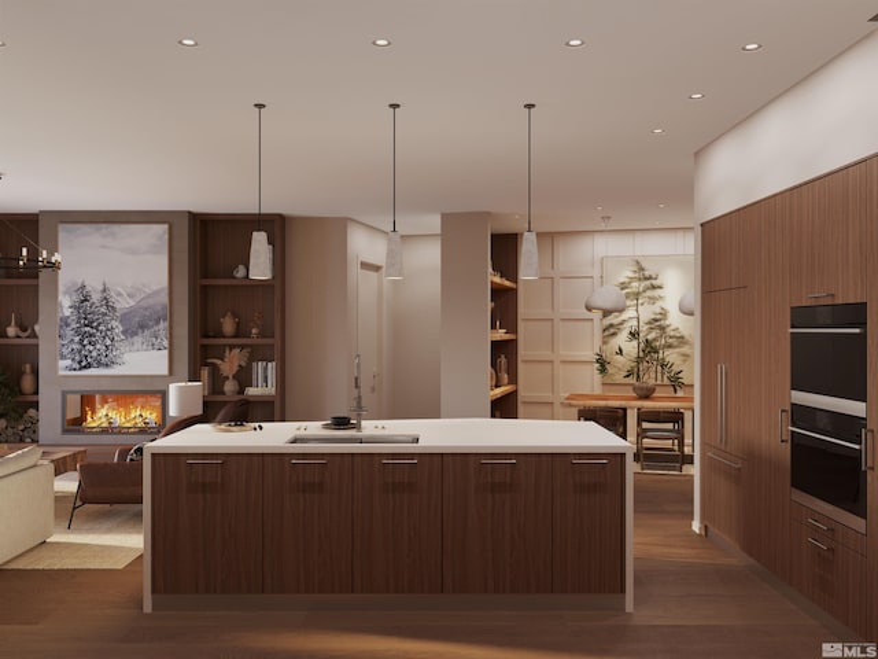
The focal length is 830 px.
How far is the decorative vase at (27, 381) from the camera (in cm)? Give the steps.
Edge pixels: (28, 363), (28, 395)
Real size ≈ 35.6 cm
Size in the image = 395 − 363 = 32 px
Distance = focal length × real size / size in the image = 830 × 35.6 / 32 = 923.4 cm
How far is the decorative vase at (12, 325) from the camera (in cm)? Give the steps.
Edge pixels: (12, 312), (12, 338)
Real size ≈ 28.3 cm
Size in the image = 338 − 312 = 26 px
Distance = focal length × real size / size in the image = 830 × 28.3 / 26 = 903.4 cm
